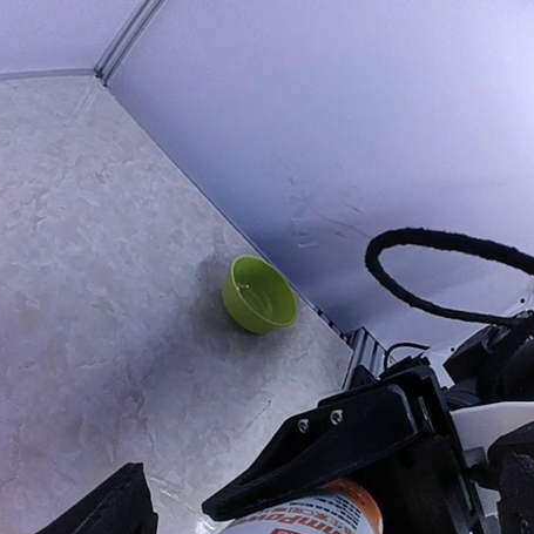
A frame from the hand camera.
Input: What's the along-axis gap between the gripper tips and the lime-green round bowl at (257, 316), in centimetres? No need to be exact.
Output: Still 38 cm.
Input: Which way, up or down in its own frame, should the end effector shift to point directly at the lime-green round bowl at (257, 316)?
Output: You'd move down.
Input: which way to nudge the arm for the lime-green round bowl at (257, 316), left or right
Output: I'd say left.
